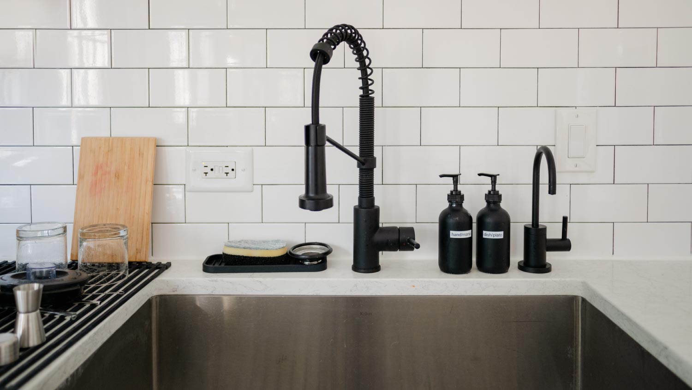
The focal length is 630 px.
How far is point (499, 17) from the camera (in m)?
1.23
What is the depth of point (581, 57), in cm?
123.7
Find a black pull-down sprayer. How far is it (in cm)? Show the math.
Pixel: (365, 157)
Endpoints: (329, 28), (371, 271)
Apparent span = √((371 − 329)² + (271 − 28)²) = 247 px
True span ≈ 44.3 cm
Distance = focal length × true span ÷ apparent span = 630 × 44.3 ÷ 247 = 113.0 cm
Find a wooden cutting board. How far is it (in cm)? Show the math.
Pixel: (117, 188)
Endpoints: (114, 137), (129, 260)
Apparent span = √((129 − 114)² + (260 − 137)²) = 124 px
True span ≈ 24.2 cm
Distance = focal length × true span ÷ apparent span = 630 × 24.2 ÷ 124 = 123.0 cm
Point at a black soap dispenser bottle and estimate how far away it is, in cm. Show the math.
Pixel: (455, 233)
Endpoints: (455, 173), (456, 273)
Apparent span = √((456 − 455)² + (273 − 173)²) = 100 px
True span ≈ 18.1 cm
Distance = focal length × true span ÷ apparent span = 630 × 18.1 ÷ 100 = 114.0 cm
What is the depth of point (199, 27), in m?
1.24
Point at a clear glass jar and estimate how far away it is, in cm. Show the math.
Pixel: (104, 252)
Endpoints: (102, 223), (105, 284)
Apparent span = √((105 − 102)² + (284 − 223)²) = 61 px
True span ≈ 10.5 cm
Distance = focal length × true span ÷ apparent span = 630 × 10.5 ÷ 61 = 108.4 cm
